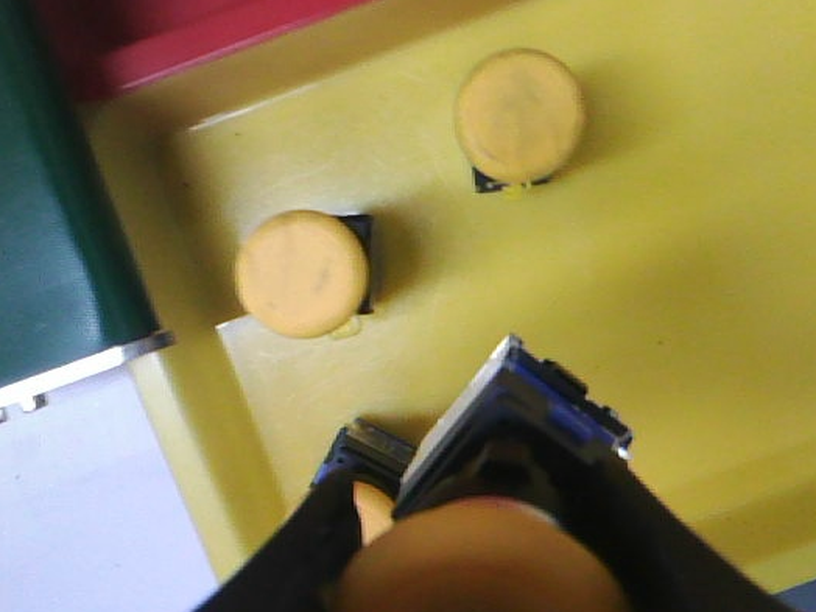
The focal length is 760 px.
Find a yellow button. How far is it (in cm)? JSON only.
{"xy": [304, 263], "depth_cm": 22.2}
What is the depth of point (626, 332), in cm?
29.7
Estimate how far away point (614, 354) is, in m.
0.30
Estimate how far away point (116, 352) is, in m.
0.23
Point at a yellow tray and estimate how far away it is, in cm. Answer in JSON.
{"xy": [743, 260], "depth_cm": 29.4}
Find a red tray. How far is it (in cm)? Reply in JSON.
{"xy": [126, 24], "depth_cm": 28.5}
